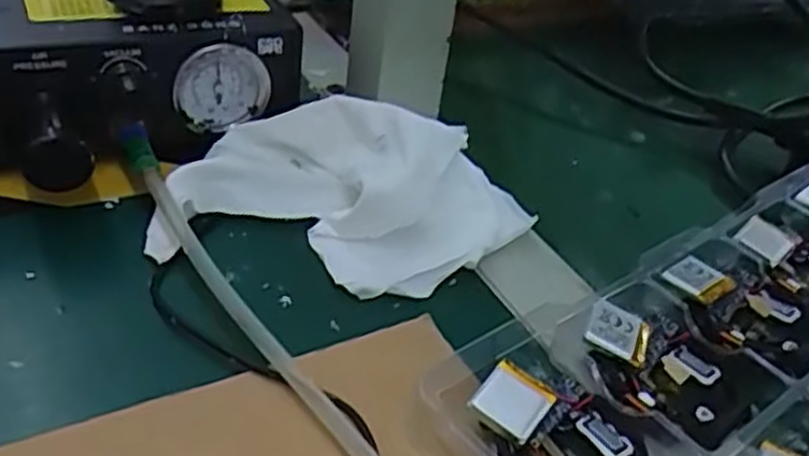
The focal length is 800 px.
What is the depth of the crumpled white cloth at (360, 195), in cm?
34.4
